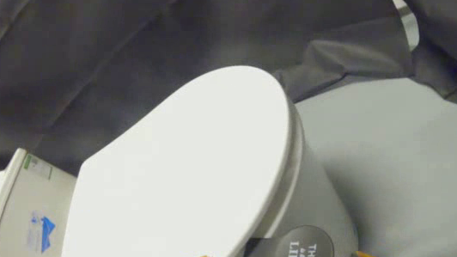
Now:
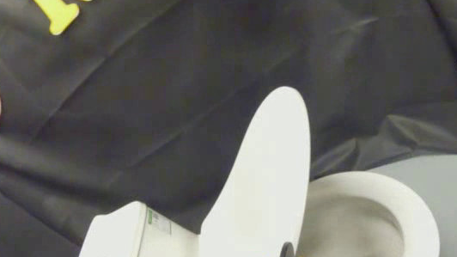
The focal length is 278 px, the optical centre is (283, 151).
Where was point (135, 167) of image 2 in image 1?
[52, 127]
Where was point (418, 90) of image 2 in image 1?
[336, 11]
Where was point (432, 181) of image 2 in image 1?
[369, 111]
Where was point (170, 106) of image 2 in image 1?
[77, 58]
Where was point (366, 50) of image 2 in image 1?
out of view
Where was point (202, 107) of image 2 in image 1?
[106, 55]
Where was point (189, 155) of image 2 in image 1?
[103, 107]
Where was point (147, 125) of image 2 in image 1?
[60, 81]
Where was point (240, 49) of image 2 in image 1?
out of view
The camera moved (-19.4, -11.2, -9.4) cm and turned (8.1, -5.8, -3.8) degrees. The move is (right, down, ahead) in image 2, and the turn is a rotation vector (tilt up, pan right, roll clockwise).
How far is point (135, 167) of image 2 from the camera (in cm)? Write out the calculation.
In image 1: (52, 127)
Lens distortion: too large to triangulate
Depth by eye ≈ 97.7 cm
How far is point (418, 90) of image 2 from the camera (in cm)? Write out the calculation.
In image 1: (336, 11)
Lens distortion: too large to triangulate
Depth by eye ≈ 79.8 cm
